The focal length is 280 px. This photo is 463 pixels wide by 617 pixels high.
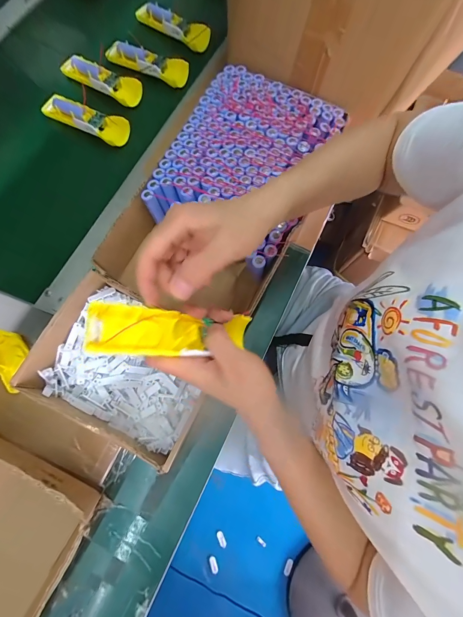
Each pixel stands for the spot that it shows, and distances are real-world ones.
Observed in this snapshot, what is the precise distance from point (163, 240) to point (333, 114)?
38.7 centimetres

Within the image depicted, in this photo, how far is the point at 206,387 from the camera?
9.71 inches

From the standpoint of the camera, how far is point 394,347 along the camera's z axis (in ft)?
0.731

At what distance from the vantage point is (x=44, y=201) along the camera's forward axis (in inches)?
29.14

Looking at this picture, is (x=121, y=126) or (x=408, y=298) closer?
(x=408, y=298)

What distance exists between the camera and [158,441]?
1.136 ft

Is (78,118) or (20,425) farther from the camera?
(78,118)

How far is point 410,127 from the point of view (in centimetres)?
27.6

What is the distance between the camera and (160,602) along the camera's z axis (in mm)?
961

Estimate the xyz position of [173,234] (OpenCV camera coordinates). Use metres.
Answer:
(-0.049, -0.062, 0.231)

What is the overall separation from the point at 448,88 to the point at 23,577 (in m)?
1.312

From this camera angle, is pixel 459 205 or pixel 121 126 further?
pixel 121 126

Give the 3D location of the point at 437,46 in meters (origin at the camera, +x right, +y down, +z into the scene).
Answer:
(0.258, -0.329, 0.346)

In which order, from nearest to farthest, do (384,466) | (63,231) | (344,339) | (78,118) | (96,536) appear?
(384,466), (344,339), (96,536), (78,118), (63,231)

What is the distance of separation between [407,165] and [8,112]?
0.816m

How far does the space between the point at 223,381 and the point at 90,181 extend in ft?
2.532

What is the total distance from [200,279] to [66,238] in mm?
753

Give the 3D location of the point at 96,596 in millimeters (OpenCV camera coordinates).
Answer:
(-164, 352, 337)

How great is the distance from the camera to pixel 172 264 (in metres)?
0.274

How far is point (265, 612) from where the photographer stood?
35.69 inches

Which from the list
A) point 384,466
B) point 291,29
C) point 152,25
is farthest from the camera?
point 152,25

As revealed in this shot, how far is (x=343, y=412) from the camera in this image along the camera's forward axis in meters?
0.254

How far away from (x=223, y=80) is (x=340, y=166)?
0.966 ft
